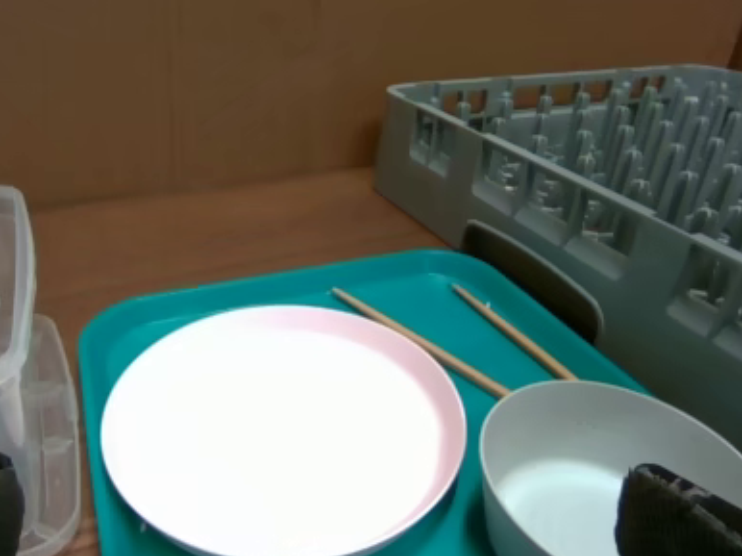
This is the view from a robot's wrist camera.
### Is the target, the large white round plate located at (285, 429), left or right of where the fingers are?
Left, judging by the image.

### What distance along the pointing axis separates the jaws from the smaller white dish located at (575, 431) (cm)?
I'd say 17.6 centimetres.

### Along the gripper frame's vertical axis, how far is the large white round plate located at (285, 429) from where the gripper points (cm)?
Move the gripper 15.5 centimetres down.

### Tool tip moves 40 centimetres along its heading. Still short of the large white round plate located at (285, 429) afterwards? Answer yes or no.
No

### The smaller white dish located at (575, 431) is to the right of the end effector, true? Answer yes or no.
Yes

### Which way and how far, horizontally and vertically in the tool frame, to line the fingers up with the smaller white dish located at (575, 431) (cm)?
It's 12.8 centimetres right and 14.1 centimetres down.

